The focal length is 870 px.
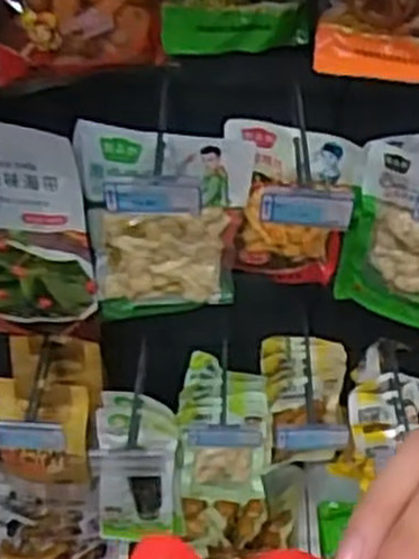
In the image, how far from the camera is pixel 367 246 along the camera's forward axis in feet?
3.372

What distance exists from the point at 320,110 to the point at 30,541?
0.814 metres

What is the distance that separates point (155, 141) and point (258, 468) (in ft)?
1.566

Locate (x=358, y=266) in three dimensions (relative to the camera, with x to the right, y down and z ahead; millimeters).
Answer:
(180, -16, 1049)

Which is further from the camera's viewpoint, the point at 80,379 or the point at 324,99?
the point at 80,379

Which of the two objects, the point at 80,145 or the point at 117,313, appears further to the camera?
the point at 117,313

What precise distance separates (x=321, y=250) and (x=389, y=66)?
23.7cm

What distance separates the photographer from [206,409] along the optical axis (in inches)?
43.69

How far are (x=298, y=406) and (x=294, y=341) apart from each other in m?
0.090

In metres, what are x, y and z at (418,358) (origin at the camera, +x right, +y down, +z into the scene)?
(0.312, 0.117, 1.278)

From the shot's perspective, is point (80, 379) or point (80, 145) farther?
point (80, 379)

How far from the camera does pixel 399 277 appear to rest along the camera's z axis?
1019 mm

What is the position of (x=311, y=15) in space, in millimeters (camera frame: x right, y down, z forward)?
(114, -289, 989)

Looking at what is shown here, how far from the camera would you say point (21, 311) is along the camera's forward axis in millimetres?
1075

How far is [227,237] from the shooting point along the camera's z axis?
3.408ft

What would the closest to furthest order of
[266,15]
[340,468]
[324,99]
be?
1. [266,15]
2. [324,99]
3. [340,468]

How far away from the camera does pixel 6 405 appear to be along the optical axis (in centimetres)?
114.4

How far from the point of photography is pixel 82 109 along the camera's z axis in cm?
98.6

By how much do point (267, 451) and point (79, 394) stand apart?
270 millimetres

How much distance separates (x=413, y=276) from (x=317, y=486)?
589 mm

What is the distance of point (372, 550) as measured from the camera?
24.4 centimetres

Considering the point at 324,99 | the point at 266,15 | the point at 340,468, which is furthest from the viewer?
the point at 340,468

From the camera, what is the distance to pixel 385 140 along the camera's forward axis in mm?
963
